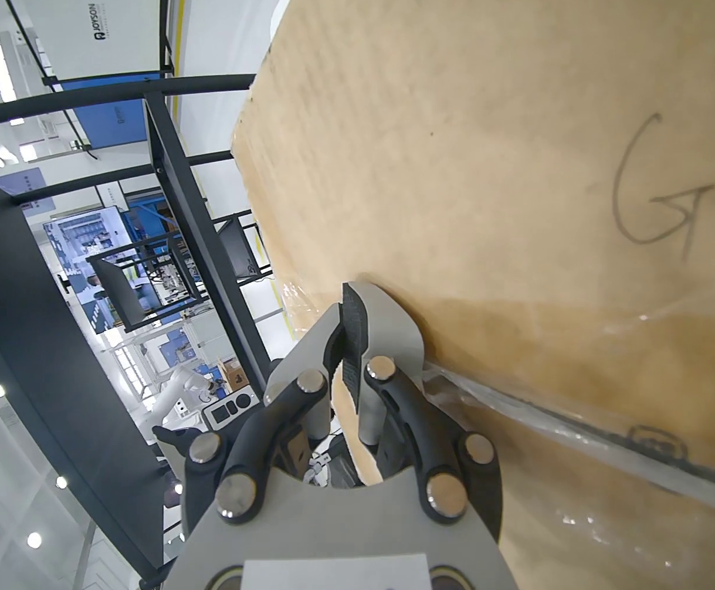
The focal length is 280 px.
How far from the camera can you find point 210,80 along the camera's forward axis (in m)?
0.447

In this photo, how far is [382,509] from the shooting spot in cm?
6.1

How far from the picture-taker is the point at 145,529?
520mm

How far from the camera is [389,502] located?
0.062m

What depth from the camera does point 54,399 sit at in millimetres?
441

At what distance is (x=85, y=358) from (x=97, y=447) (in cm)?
24.4

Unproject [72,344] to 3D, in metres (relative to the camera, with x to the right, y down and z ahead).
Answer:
(-0.634, 0.114, 0.597)

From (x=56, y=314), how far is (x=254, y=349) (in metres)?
0.494

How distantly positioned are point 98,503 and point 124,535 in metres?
0.076

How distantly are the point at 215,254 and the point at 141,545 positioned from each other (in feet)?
1.733

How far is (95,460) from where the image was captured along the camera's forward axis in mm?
475

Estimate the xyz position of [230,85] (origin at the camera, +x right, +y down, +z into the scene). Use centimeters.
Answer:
(-22.6, -36.6, 47.6)

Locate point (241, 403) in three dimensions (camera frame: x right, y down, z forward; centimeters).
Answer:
(-13.9, 13.2, 33.7)

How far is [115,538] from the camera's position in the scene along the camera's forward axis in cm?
42.9

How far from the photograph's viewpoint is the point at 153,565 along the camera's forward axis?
476mm

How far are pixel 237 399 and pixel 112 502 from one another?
14.86 inches

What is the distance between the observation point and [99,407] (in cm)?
58.5
